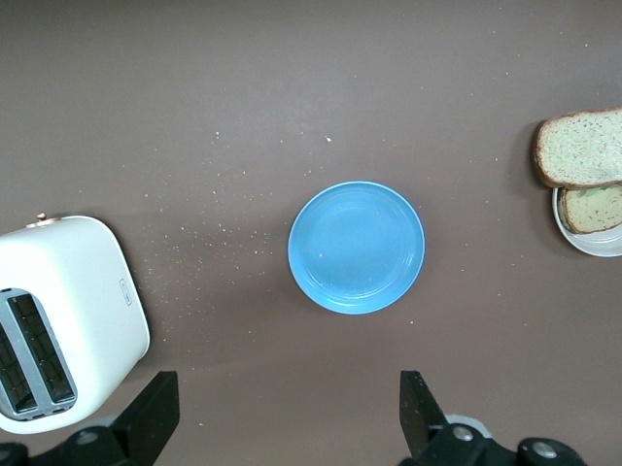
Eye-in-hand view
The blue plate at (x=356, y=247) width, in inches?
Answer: 7.8 inches.
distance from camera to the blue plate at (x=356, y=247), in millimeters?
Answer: 561 millimeters.
